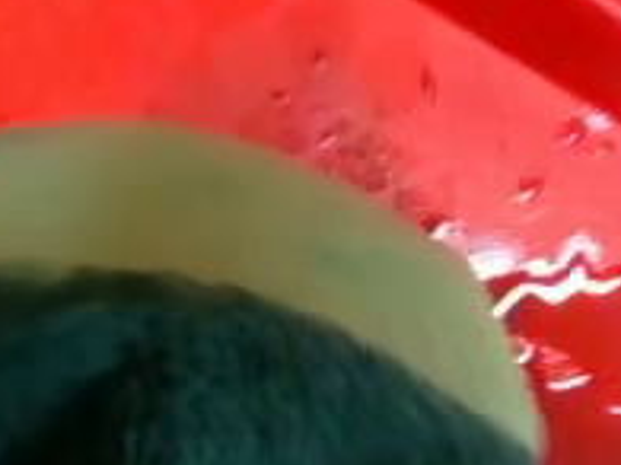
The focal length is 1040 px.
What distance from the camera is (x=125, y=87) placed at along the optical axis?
0.512 ft

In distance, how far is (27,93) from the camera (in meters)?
0.149

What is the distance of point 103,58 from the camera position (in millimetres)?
153

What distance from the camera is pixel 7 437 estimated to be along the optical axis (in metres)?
0.084

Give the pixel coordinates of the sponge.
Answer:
[192,383]

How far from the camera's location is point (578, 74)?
0.194 m

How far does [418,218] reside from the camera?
0.622 ft
